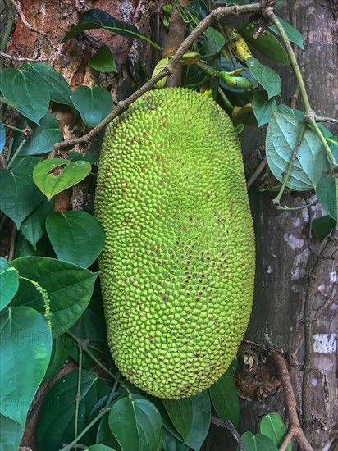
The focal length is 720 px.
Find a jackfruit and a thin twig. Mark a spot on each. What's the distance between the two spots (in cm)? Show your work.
Jackfruit: at (174, 243), depth ~ 96.6 cm
Thin twig: at (78, 389), depth ~ 102.2 cm
Offset across the image ~ 25.1 cm
Depth offset = 102.2 - 96.6 = 5.6 cm
Straight-line distance = sqrt(offset across the image**2 + depth offset**2) = sqrt(25.1**2 + 5.6**2) = 25.7 cm
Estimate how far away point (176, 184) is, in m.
0.98
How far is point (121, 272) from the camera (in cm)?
98.9
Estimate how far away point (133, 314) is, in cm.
96.9
